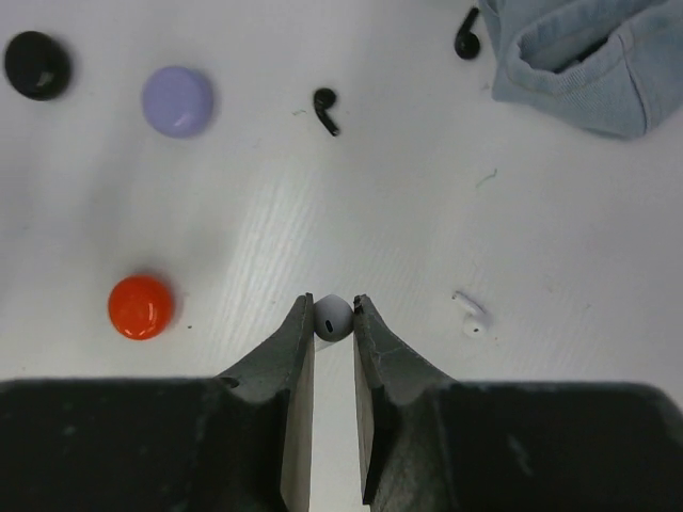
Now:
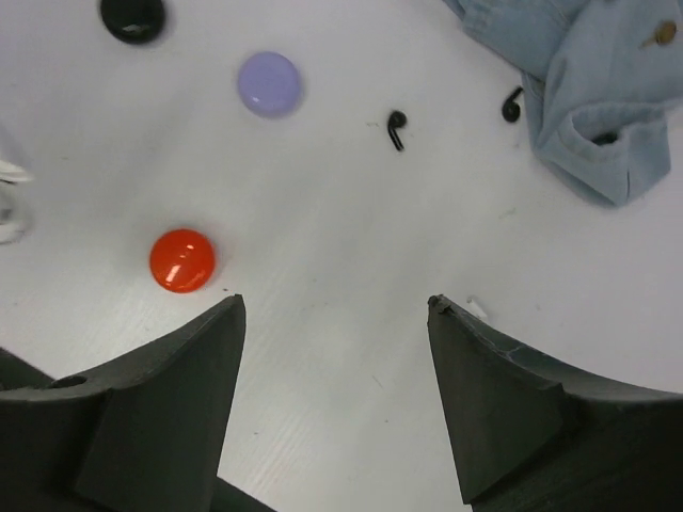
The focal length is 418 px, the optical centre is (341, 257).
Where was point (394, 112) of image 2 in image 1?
[318, 91]
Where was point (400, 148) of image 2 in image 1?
[336, 132]
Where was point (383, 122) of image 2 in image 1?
[310, 106]
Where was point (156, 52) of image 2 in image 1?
[69, 100]
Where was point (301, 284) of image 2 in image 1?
[260, 308]
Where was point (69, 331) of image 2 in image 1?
hidden
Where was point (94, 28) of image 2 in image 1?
[9, 93]
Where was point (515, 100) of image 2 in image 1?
[472, 28]
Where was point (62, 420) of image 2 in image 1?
on the gripper
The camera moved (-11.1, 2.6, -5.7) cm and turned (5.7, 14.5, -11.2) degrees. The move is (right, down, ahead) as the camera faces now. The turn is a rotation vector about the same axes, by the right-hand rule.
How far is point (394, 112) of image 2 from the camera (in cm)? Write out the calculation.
Match in image 1: (318, 91)
Lens distortion: small
With the camera's turn undone = (318, 91) rotated by (-5.7, -14.5, 11.2) degrees = (241, 121)
Disparity in x = 241 - 394 = -153 px
Pixels from centre = 241 - 341 = -100 px
Depth = (focal length × move right - pixels from centre × move ahead) / disparity = (418 × (-11.1) - (-100) × (-5.7)) / (-153) = (-4639.8 - 570) / (-153) = -5209.8 / (-153) = 34.1 cm
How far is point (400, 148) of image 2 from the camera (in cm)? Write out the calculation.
Match in image 1: (336, 132)
Lens distortion: small
With the camera's turn undone = (336, 132) rotated by (-5.7, -14.5, 11.2) degrees = (251, 164)
Disparity in x = 251 - 400 = -149 px
Pixels from centre = 251 - 341 = -90 px
Depth = (focal length × move right - pixels from centre × move ahead) / disparity = (418 × (-11.1) - (-90) × (-5.7)) / (-149) = (-4639.8 - 513) / (-149) = -5152.8 / (-149) = 34.6 cm
